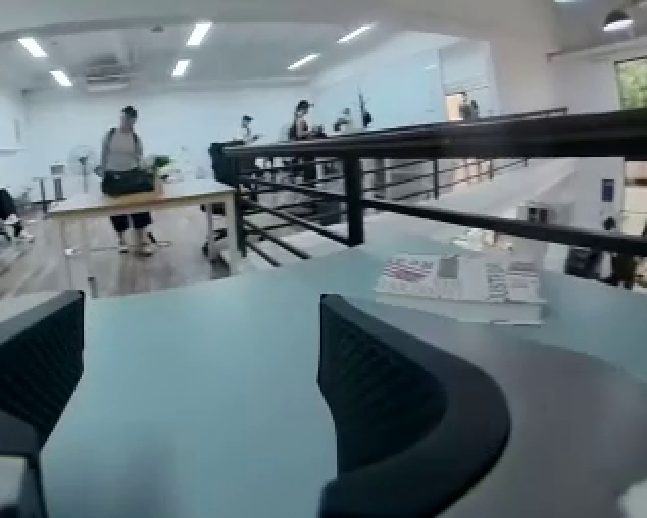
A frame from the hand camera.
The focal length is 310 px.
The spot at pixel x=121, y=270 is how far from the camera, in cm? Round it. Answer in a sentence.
The distance from the camera to the spot at pixel x=121, y=270 is 235 cm.
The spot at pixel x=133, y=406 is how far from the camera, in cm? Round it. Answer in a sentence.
The distance from the camera to the spot at pixel x=133, y=406 is 32 cm.
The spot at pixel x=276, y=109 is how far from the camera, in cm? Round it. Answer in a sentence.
The distance from the camera to the spot at pixel x=276, y=109 is 503 cm.
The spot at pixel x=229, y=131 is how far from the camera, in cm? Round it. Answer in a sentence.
The distance from the camera to the spot at pixel x=229, y=131 is 516 cm.
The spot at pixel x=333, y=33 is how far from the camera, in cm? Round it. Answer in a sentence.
The distance from the camera to the spot at pixel x=333, y=33 is 448 cm.
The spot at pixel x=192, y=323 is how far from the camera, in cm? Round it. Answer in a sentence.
The distance from the camera to the spot at pixel x=192, y=323 is 51 cm.
